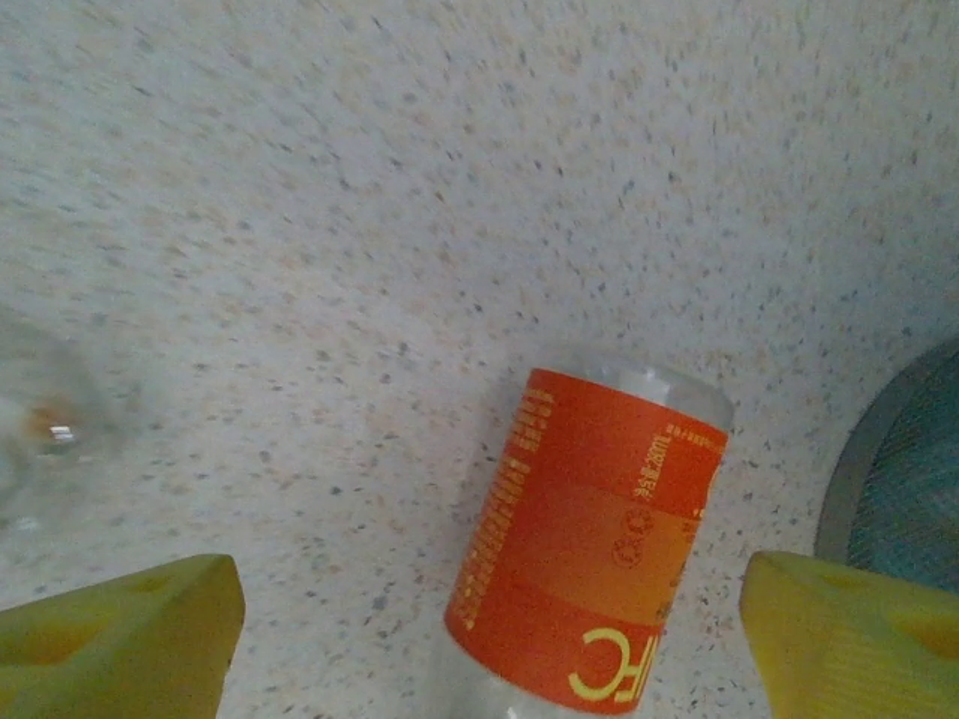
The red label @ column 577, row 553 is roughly 5.2 centimeters across.
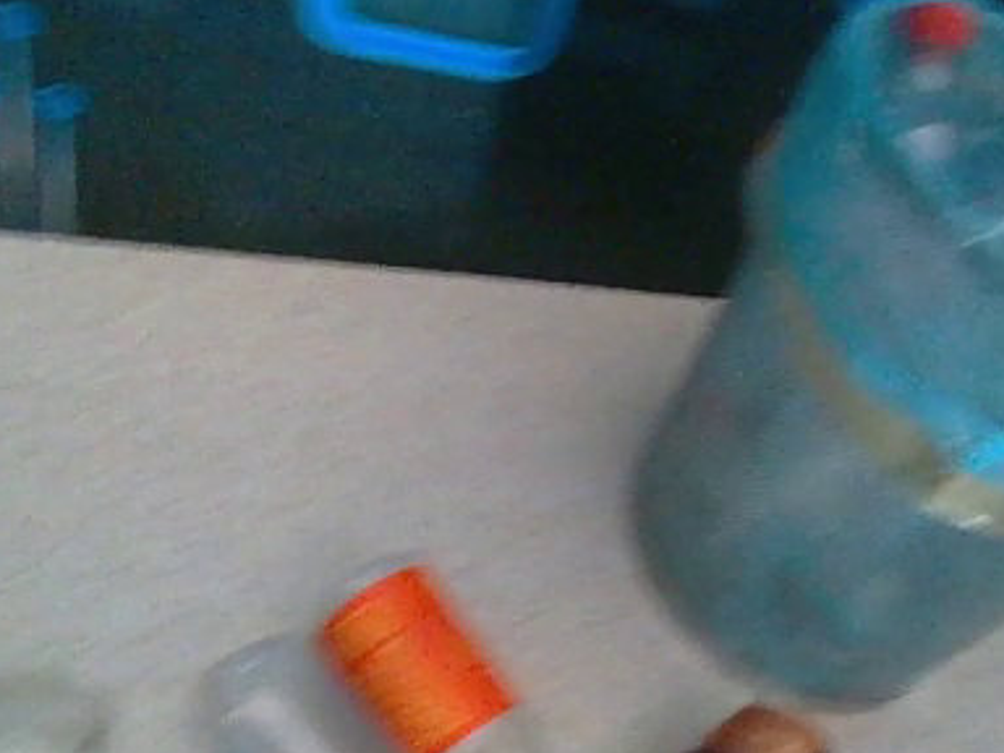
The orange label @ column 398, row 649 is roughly 4.9 centimeters across.
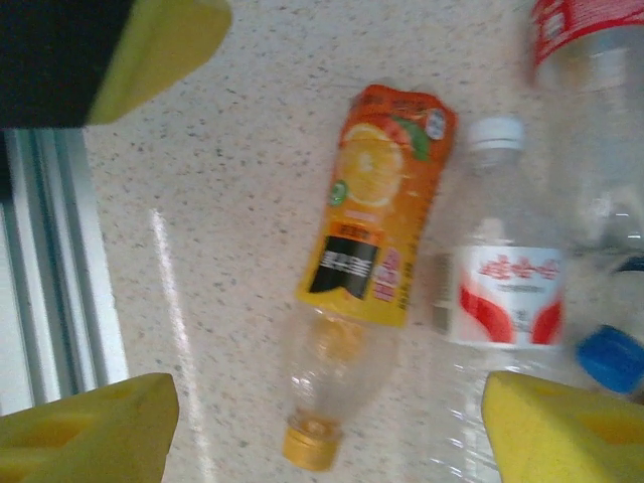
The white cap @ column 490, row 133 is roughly 1.7 centimeters across.
